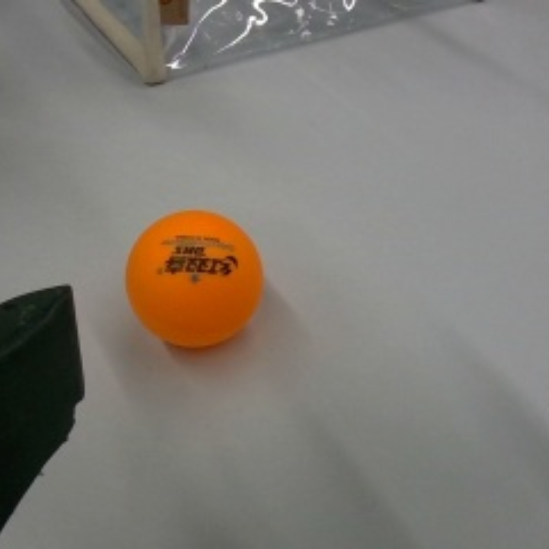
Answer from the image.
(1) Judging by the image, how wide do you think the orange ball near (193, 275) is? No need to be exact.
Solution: 0.04 meters
